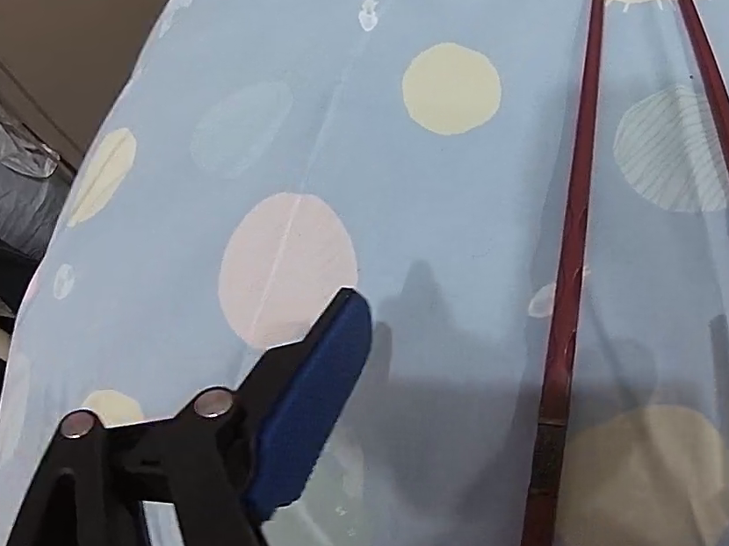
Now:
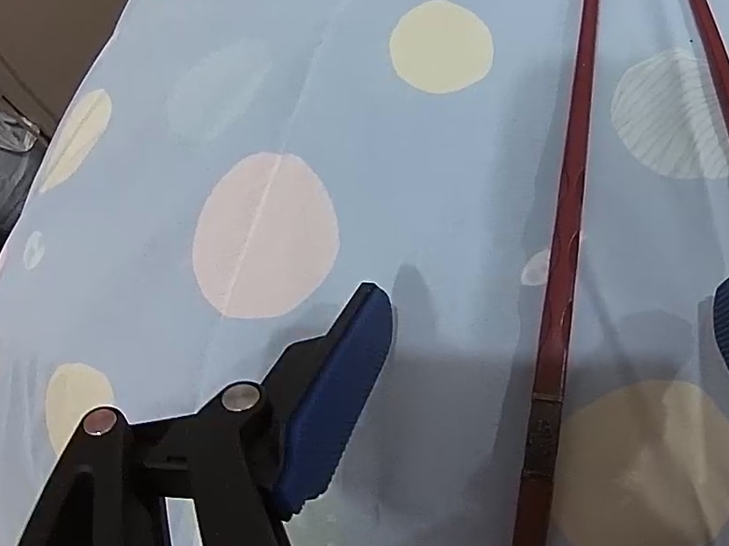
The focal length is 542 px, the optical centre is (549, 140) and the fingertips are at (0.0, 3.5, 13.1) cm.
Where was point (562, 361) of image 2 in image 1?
[565, 387]
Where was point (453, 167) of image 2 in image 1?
[463, 205]
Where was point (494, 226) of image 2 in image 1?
[501, 261]
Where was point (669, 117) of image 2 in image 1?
[670, 152]
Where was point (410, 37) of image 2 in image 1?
[421, 79]
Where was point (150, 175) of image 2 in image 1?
[176, 212]
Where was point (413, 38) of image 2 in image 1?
[424, 80]
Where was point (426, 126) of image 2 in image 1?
[438, 166]
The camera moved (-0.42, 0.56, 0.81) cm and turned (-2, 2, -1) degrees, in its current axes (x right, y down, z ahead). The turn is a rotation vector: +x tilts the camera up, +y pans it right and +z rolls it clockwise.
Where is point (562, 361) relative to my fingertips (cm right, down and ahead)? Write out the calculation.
In image 1: (565, 387)
Lens distortion: noticeable, but triangulation still works here
Corrected for the turn = (565, 387) rotated by (2, -2, 1) degrees = (542, 365)
Disparity in x = 542 − 562 = -20 px
Pixels from centre = 542 − 549 = -7 px
Depth = (focal length × move right − pixels from centre × move ahead) / disparity = (542 × (-0.42) − (-7) × 0.81) / (-20) = (-227.64 − (-5.67)) / (-20) = -221.97 / (-20) = 11.1 cm
Right of the camera ≈ 0.3 cm
Down from the camera ≈ 4.8 cm
From the fingertips = (right, down, depth) − fingertips = (0.3, 4.8, 11.1) − (0.0, 3.5, 13.1) = (0.3, 1.3, -2.0) cm
Would the fingertips close on that exact spot? yes
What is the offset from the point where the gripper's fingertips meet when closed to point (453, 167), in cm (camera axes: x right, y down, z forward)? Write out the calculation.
In image 1: (463, 205)
Lens distortion: small
Corrected for the turn = (463, 205) rotated by (2, -2, 1) degrees = (443, 185)
Disparity in y = 185 − 167 = 18 px
Pixels from centre = 185 − 140 = 45 px
Depth = (focal length × move down − pixels from centre × move ahead) / disparity = (542 × 0.56 − 45 × 0.81) / 18 = (303.52 − 36.45) / 18 = 267.07 / 18 = 14.8 cm
Right of the camera = (x − centre x) × depth / focal length = (453 − 549) × 14.8 / 542 = -2.6 cm
Down from the camera = (y − centre y) × depth / focal length = (167 − 140) × 14.8 / 542 = 0.7 cm
From the fingertips = (right, down, depth) − fingertips = (-2.6, 0.7, 14.8) − (0.0, 3.5, 13.1) = (-2.6, -2.8, 1.7) cm
Would the fingertips close on that exact spot? no
